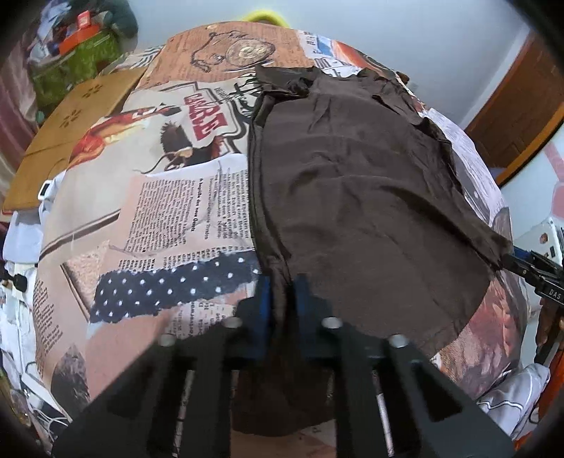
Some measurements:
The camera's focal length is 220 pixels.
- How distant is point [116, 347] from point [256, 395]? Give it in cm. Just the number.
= 10.6
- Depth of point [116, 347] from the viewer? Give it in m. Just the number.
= 0.104
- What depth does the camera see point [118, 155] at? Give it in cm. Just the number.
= 20.2
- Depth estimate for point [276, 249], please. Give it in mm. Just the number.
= 151
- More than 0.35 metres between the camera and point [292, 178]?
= no
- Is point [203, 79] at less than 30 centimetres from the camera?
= no
